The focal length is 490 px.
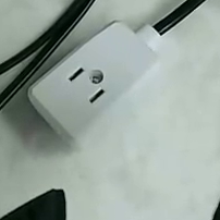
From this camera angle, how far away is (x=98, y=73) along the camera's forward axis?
0.190m

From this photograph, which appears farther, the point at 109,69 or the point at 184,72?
the point at 184,72

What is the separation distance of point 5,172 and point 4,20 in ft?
0.219

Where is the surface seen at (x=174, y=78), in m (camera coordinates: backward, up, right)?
(-0.211, 0.013, 0.028)

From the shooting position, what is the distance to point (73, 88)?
0.186 metres

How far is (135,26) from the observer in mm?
217

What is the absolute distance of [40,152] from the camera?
20.1 cm

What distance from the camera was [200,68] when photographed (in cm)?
21.3

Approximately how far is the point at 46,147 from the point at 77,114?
0.027 metres

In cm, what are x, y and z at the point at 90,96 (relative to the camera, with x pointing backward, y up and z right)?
(-18.5, 0.5, -0.7)

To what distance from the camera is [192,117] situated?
0.208 meters

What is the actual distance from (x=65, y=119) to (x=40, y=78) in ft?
0.064

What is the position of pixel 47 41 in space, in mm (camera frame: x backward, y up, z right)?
(-212, 29, -27)

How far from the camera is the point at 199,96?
0.689 feet

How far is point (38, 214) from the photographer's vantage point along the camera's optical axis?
0.393 feet

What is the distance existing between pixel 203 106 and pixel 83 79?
0.055 m

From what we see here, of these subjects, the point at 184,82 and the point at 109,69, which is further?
the point at 184,82

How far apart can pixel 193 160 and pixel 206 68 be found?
4.1 cm

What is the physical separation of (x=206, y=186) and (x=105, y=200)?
42 millimetres

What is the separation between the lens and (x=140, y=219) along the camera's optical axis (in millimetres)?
196
